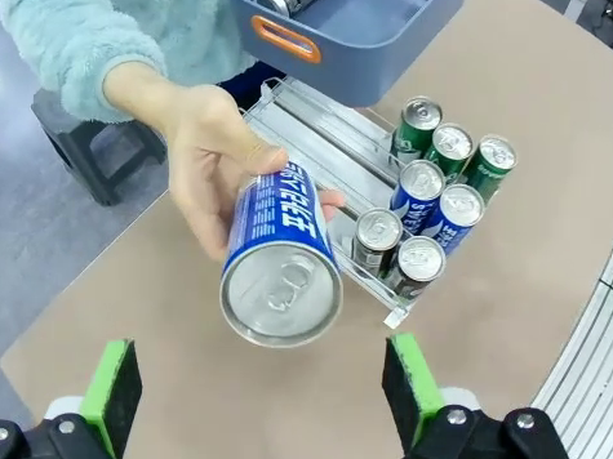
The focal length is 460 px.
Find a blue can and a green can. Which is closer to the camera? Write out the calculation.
Blue can: pixel (460, 210), depth ≈ 48.3 cm
Green can: pixel (420, 114), depth ≈ 54.2 cm
Compare the depths: 48.3 < 54.2
Closer to the camera: blue can
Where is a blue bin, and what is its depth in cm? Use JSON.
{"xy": [351, 45], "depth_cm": 38.8}
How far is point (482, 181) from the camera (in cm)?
52.5
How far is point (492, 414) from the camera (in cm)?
51.0
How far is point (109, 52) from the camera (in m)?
0.37
